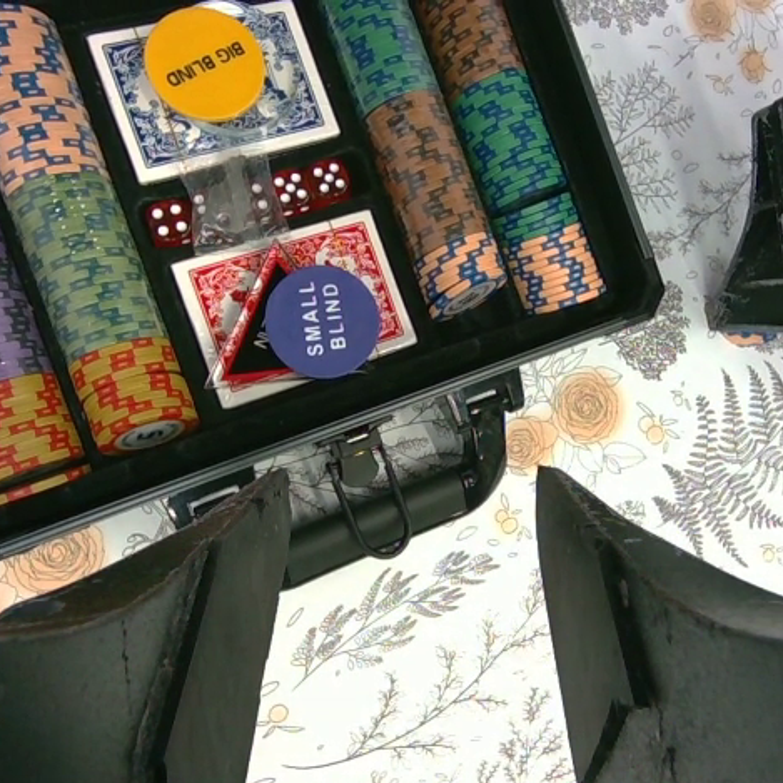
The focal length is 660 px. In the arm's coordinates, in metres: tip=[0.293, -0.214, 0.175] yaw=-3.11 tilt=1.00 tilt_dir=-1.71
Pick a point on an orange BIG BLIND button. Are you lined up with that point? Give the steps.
Orange BIG BLIND button: at (202, 57)
Where the gripper would land if it went straight down: (332, 482)
Offset right in the image ≈ -0.059 m
Offset up in the image ≈ 0.175 m
Image right, in the arm's axes = (cos(yaw), sin(yaw)) = (cos(-3.11), sin(-3.11)) = (-1.000, -0.032)
Image up, in the arm's axes = (-sin(yaw), cos(yaw)) = (0.032, -1.000)
Move = offset right * image right + offset up * image up = -0.059 * (-1.000, -0.032) + 0.175 * (0.032, -1.000) = (0.065, -0.173) m
Target = tip + move = (0.293, -0.214) + (0.065, -0.173) = (0.358, -0.387) m
Length of the move = sqrt(0.065^2 + (-0.173)^2) = 0.185 m
Lined up (within 0.02 m)? 0.185 >= 0.02, so no
